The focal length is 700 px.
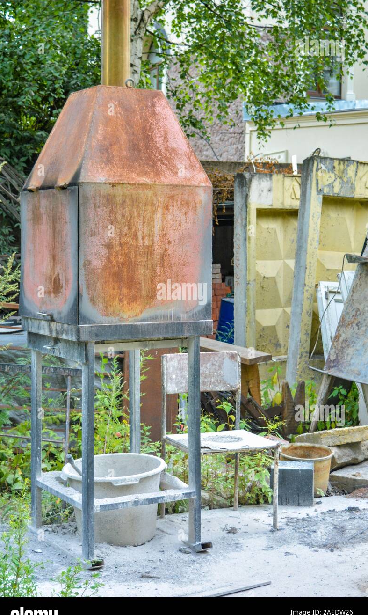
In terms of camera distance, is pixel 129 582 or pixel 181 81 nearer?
pixel 129 582

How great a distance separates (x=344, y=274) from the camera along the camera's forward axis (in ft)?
24.5

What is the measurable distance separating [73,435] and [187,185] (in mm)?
2456

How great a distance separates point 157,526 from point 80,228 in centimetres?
225

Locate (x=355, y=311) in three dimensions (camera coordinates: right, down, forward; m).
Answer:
(1.63, 0.04, 6.65)

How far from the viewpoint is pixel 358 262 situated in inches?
257

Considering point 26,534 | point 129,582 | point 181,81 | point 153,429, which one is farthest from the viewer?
point 181,81

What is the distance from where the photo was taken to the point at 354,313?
21.8 ft

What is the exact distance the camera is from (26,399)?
596cm

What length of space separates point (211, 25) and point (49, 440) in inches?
282

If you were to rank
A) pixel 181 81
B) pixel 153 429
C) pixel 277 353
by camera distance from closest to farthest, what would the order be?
pixel 153 429 → pixel 277 353 → pixel 181 81

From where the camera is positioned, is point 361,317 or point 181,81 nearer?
point 361,317

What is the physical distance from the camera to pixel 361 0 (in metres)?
12.9

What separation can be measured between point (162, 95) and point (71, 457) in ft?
7.81

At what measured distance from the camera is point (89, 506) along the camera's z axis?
13.3 feet

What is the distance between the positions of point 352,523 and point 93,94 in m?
3.43

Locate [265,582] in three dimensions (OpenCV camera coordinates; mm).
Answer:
(457, 1545, 3913)

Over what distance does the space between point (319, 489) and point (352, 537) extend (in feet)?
3.01

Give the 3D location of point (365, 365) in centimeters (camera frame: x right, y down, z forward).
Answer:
(165, 52, 635)

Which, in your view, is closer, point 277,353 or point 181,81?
point 277,353

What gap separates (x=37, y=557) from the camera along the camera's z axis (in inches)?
167

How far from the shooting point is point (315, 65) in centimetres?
1013

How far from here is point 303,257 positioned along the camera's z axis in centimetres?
757
